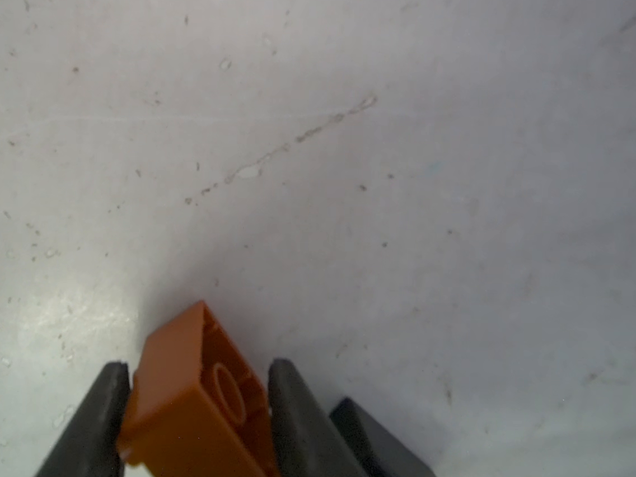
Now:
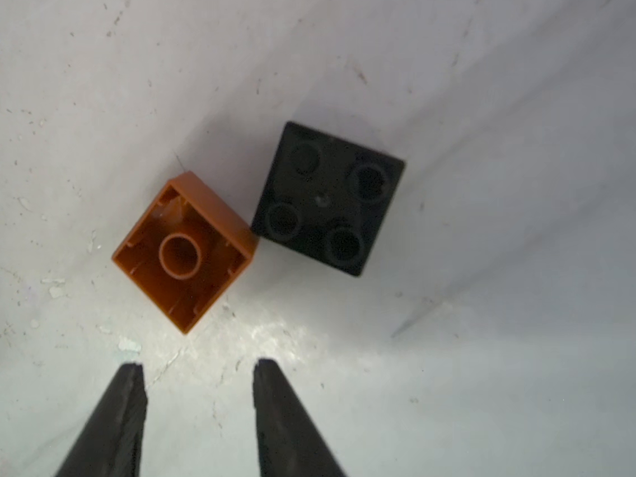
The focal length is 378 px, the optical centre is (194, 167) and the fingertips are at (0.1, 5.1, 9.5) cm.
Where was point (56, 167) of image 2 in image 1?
[49, 313]
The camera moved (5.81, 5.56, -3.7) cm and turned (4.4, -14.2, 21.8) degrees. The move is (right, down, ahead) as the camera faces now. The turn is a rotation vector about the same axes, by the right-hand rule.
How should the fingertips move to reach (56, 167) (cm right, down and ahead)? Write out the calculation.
Match in image 1: (49, 313)
Lens distortion: small
Corrected for the turn = (49, 313) rotated by (-4.4, 14.2, -21.8) degrees = (212, 366)
Disparity in y = 366 − 167 = 199 px
Pixels from centre = 366 − 167 = 199 px
Depth = (focal length × move down − pixels from centre × move ahead) / disparity = (378 × 5.56 − 199 × (-3.7)) / 199 = (2101.68 − (-736.3)) / 199 = 2837.98 / 199 = 14.3 cm
Right of the camera = (x − centre x) × depth / focal length = (56 − 194) × 14.3 / 378 = -5.2 cm
Down from the camera = (y − centre y) × depth / focal length = (167 − 167) × 14.3 / 378 = 0.0 cm
From the fingertips = (right, down, depth) − fingertips = (-5.2, 0.0, 14.3) − (0.1, 5.1, 9.5) = (-5.3, -5.1, 4.8) cm
Between the fingers? no
